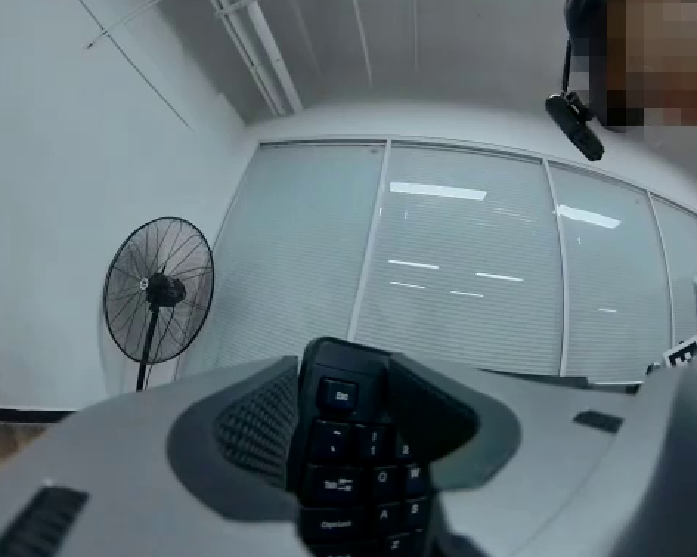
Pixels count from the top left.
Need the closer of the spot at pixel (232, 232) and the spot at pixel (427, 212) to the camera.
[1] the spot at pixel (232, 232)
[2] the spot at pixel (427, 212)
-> 2
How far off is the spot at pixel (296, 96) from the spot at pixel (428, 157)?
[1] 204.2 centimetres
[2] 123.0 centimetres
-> 2
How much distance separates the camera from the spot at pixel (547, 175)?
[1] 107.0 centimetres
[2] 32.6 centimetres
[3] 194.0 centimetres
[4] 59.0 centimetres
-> 1
